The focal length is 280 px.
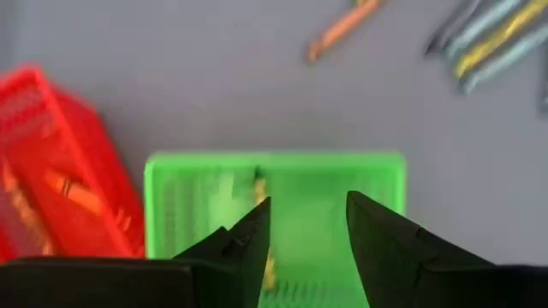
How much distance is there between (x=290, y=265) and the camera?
0.726 ft

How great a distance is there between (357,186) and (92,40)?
24.0 centimetres

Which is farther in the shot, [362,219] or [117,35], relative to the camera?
[117,35]

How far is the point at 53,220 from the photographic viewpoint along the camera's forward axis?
224 mm

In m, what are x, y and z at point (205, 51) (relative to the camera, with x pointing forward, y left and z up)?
(0.218, 0.056, 0.083)

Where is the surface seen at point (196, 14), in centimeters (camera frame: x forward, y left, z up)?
(21.7, 6.3, 11.3)

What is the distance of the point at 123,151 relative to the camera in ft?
0.732

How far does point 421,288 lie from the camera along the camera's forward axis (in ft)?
0.193

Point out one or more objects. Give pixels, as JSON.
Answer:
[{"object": "green tray", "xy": [274, 213]}]

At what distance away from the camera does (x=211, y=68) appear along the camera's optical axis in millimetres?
219

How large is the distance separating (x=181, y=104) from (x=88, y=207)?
11.2 centimetres

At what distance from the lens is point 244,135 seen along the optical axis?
0.220m

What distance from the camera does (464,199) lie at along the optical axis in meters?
0.217

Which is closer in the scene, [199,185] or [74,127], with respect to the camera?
[74,127]

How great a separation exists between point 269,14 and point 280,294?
0.214m

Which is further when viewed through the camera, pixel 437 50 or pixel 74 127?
pixel 437 50

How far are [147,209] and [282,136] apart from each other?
109 millimetres

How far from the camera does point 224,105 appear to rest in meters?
0.219
